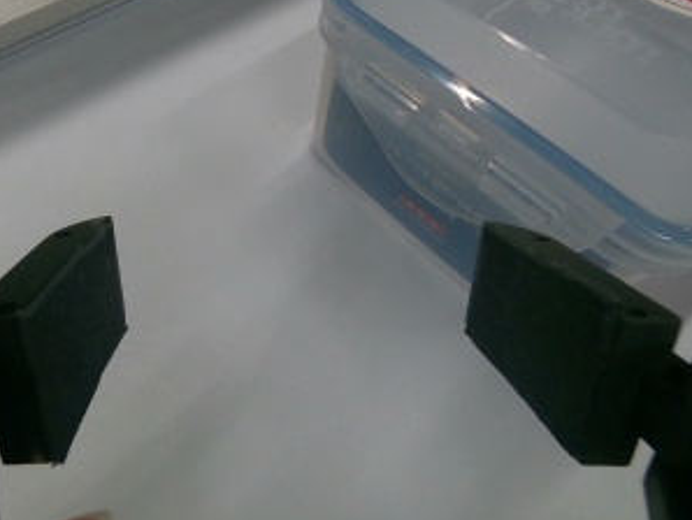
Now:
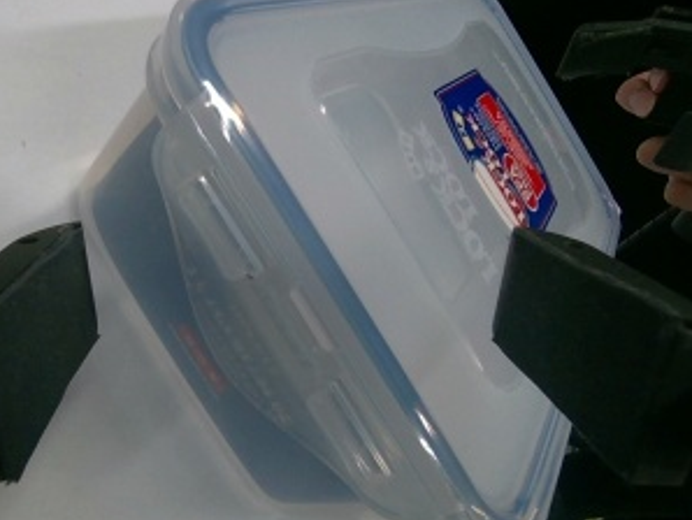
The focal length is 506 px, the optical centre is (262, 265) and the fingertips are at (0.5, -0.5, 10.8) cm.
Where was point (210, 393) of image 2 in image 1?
[437, 240]
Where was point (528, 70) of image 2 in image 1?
out of view
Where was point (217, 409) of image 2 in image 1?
[447, 252]
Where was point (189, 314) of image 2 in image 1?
[402, 182]
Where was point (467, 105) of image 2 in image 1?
out of view
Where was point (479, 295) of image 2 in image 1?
[632, 74]
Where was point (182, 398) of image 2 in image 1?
[421, 256]
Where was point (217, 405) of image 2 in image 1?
[446, 248]
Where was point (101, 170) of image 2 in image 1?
[320, 117]
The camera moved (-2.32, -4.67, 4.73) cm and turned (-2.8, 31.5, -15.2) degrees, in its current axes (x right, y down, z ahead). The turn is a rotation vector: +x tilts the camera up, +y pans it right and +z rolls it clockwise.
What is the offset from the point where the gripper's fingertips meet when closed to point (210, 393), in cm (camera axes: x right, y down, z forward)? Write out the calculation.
In image 1: (437, 240)
Lens distortion: small
With the camera's turn undone = (437, 240) rotated by (2.8, -31.5, 15.2) degrees = (158, 225)
Disparity in y = 225 − 393 = -168 px
Pixels from centre = 225 − 265 = -40 px
Depth = (focal length × move down − pixels from centre × move ahead) ÷ disparity = (506 × (-4.67) − (-40) × 4.73) ÷ (-168) = (-2363.02 − (-189.2)) ÷ (-168) = -2173.82 ÷ (-168) = 12.9 cm
Right of the camera = (x − centre x) × depth ÷ focal length = (210 − 262) × 12.9 ÷ 506 = -1.3 cm
Down from the camera = (y − centre y) × depth ÷ focal length = (393 − 265) × 12.9 ÷ 506 = 3.3 cm
Offset = (right, down, depth) − fingertips = (-1.3, 3.3, 12.9) − (0.5, -0.5, 10.8) = (-1.8, 3.8, 2.1) cm
Between the fingers? no
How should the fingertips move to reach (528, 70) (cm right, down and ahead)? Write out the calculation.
In image 1: out of view, so can't triangulate
Depth ≈ 19.8 cm
Right of the camera = (x − centre x) × depth ÷ focal length = (528 − 262) × 19.8 ÷ 506 = 10.4 cm
Down from the camera = (y − centre y) × depth ÷ focal length = (70 − 265) × 19.8 ÷ 506 = -7.6 cm
Offset = (right, down, depth) − fingertips = (10.4, -7.6, 19.8) − (0.5, -0.5, 10.8) = (9.9, -7.1, 9.0) cm
Between the fingers? no
